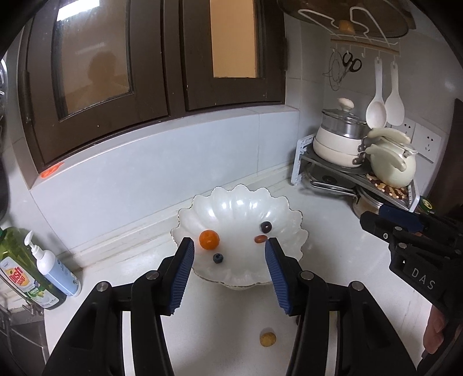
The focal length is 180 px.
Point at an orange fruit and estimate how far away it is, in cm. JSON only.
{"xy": [208, 239], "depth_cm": 37.5}
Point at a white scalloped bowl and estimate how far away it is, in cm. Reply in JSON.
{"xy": [240, 202], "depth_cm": 47.3}
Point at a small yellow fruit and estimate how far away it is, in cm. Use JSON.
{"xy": [267, 339], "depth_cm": 21.5}
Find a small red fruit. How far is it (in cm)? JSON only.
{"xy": [260, 239], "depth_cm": 39.3}
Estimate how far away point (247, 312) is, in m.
0.28
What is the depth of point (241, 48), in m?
0.38
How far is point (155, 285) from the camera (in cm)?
7.0
